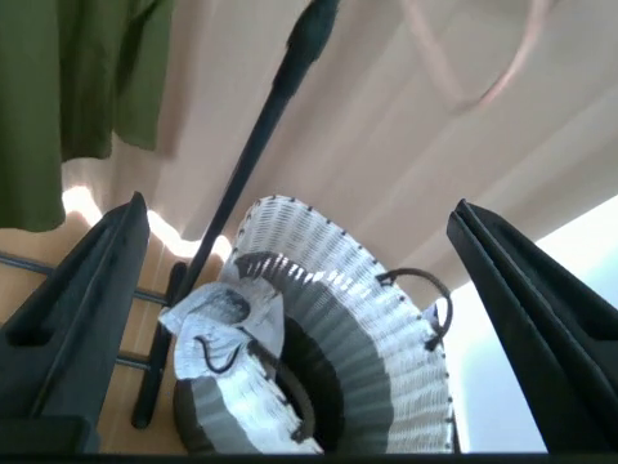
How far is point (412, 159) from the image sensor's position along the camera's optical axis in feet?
2.796

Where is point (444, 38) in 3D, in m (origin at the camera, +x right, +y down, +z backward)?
(0.201, -0.288, -0.641)

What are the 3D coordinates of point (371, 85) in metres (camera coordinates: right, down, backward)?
(0.102, -0.241, -0.703)

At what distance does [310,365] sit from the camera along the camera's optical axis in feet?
3.061

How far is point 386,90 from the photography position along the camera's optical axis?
71.3cm

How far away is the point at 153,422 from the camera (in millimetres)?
816

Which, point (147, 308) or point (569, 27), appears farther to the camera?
point (147, 308)

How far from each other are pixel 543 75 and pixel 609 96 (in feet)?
0.380

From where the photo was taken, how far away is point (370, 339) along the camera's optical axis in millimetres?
827

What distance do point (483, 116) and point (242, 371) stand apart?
0.600 m

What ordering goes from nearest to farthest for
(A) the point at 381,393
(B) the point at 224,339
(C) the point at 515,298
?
1. (C) the point at 515,298
2. (B) the point at 224,339
3. (A) the point at 381,393

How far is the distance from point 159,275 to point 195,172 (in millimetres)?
282

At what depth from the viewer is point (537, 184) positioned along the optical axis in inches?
35.53

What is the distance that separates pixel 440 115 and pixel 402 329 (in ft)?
1.264

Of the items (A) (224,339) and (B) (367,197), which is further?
(B) (367,197)

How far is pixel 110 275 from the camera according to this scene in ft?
0.357

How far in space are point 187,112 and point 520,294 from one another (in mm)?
696

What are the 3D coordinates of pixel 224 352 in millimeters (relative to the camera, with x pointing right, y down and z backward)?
(-105, 149, -511)

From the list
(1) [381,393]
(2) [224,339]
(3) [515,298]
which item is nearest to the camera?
(3) [515,298]

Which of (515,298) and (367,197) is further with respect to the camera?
(367,197)

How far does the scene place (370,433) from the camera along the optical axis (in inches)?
30.79

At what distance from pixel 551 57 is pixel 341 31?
0.336 m

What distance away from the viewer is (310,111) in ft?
2.418
